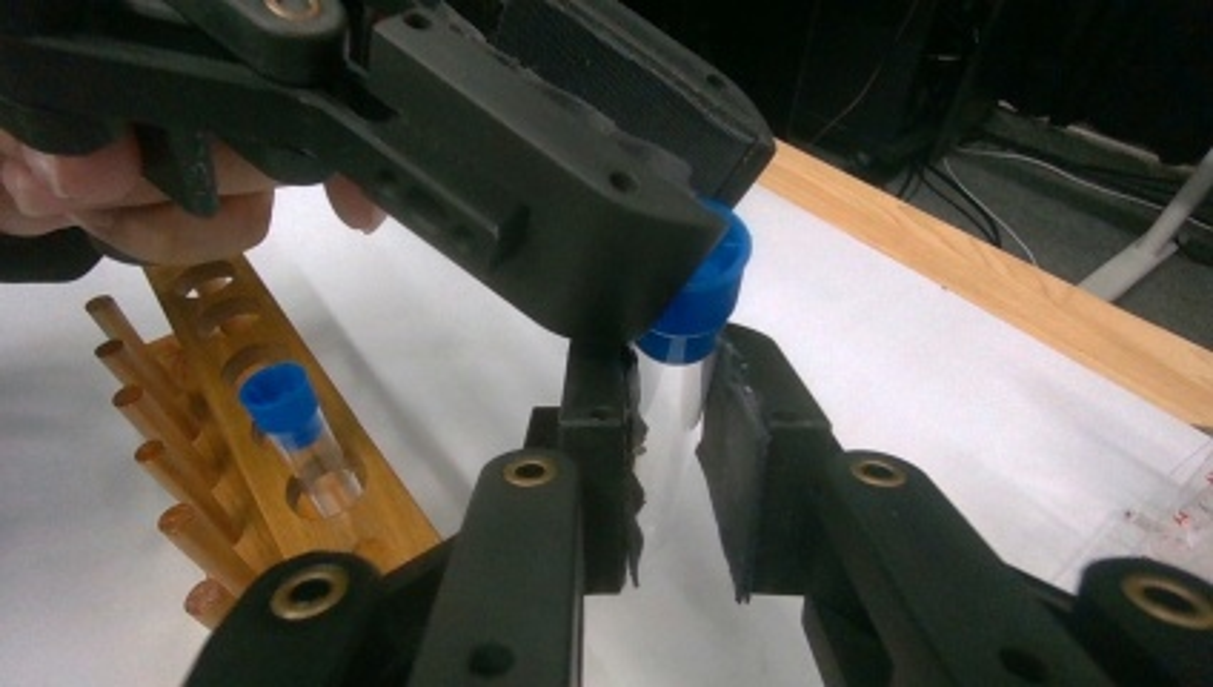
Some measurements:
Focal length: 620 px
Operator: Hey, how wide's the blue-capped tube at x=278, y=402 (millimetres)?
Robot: Something like 14 mm.
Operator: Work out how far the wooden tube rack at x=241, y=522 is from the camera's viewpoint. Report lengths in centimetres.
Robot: 24.6 cm or so.
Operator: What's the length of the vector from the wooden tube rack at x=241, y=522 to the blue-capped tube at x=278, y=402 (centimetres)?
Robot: About 12.8 cm apart.
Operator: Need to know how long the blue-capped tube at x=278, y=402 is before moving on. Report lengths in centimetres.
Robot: 4.5 cm.
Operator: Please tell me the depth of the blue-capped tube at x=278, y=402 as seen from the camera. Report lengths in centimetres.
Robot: 15.2 cm or so.
